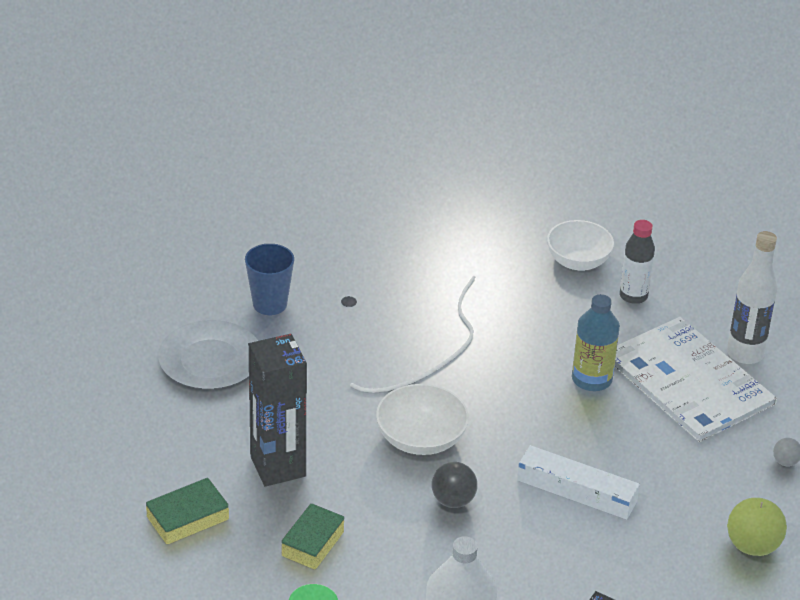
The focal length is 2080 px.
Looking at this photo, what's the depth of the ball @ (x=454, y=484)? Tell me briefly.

Its depth is about 298 centimeters.

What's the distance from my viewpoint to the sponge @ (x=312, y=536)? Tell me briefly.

That's 292 centimeters.

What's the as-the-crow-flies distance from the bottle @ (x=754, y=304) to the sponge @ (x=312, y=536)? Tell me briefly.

Best guess: 80 centimeters.

